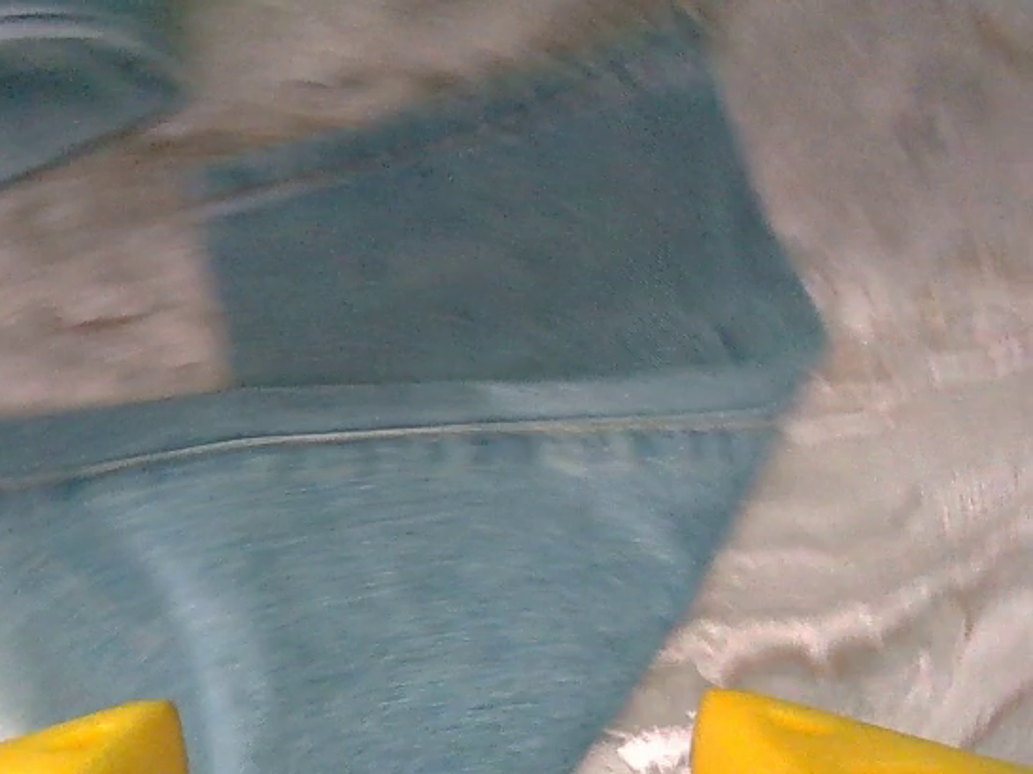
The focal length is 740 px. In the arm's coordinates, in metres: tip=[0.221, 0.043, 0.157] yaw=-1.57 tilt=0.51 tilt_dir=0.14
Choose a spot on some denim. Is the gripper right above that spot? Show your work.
Denim: at (397, 565)
Going straight down, the gripper lands at: (470, 593)
Error right in the image: about -0.023 m
Error up in the image: about 0.009 m
Image right, in the arm's axes = (cos(yaw), sin(yaw)) = (cos(-1.57), sin(-1.57)) = (0.001, -1.000)
Image up, in the arm's axes = (-sin(yaw), cos(yaw)) = (1.000, 0.001)
Move = error right * image right + error up * image up = -0.023 * (0.001, -1.000) + 0.009 * (1.000, 0.001) = (0.009, 0.023) m
Goal = tip + move = (0.221, 0.043) + (0.009, 0.023) = (0.230, 0.066) m
Length of the move = sqrt(0.009^2 + 0.023^2) = 0.025 m
Lined up (within 0.02 m)? 0.025 >= 0.02, so no
